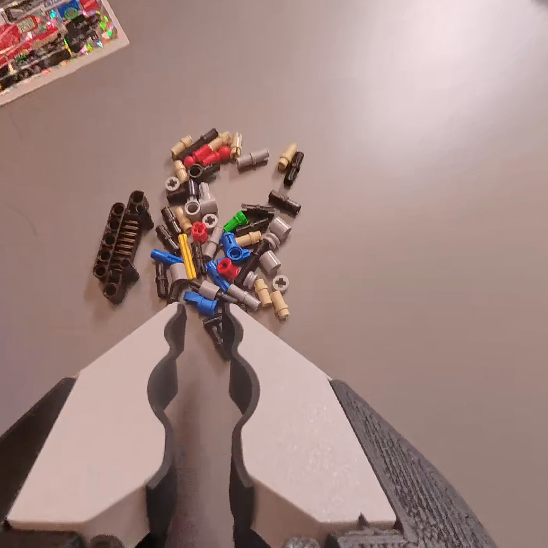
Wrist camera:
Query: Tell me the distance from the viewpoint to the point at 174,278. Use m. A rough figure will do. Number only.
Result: 0.17
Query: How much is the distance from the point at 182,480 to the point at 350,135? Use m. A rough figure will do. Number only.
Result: 0.18
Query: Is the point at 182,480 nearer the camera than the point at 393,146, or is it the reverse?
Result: point at 182,480
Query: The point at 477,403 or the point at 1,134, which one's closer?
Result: point at 477,403
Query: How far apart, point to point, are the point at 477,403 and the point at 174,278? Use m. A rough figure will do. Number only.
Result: 0.14
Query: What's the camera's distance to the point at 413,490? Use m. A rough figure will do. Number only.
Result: 0.07
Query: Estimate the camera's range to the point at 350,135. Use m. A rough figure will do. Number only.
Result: 0.21
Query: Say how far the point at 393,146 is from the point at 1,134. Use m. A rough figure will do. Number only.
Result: 0.21
